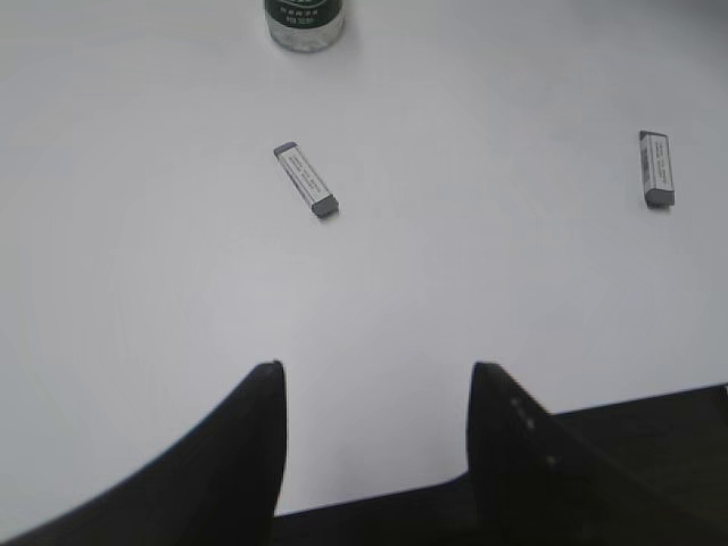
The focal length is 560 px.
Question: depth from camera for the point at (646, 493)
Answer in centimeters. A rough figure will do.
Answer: 7 cm, roughly.

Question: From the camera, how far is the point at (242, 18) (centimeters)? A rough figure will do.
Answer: 44 cm or so.

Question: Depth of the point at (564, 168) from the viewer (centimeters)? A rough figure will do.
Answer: About 39 cm from the camera.

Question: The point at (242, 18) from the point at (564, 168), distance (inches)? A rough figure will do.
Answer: Roughly 11 in.

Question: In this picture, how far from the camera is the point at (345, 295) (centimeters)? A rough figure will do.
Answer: Estimated at 34 cm.

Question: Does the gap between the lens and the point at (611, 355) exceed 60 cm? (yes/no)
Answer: No

